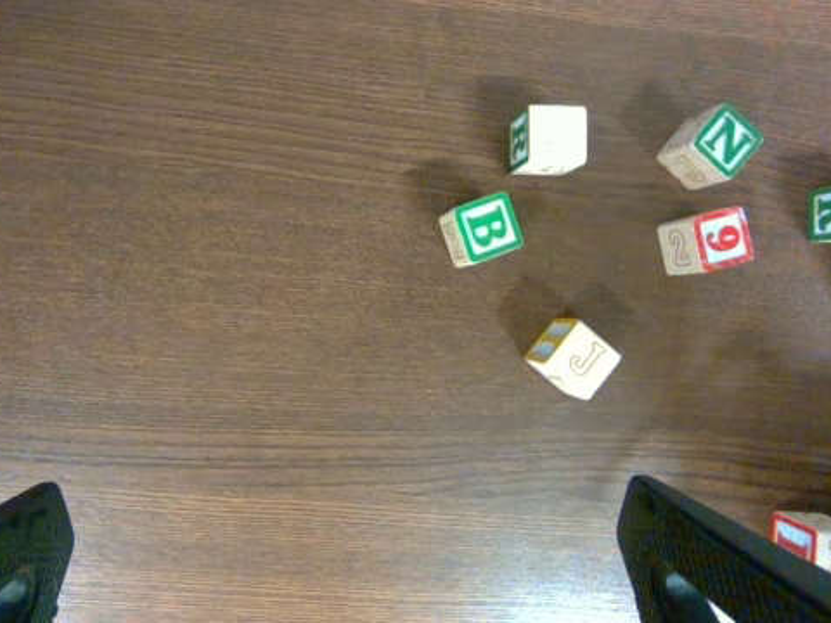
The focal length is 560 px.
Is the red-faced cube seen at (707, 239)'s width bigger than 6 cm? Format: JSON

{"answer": false}

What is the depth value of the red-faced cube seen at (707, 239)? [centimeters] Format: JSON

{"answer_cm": 29.4}

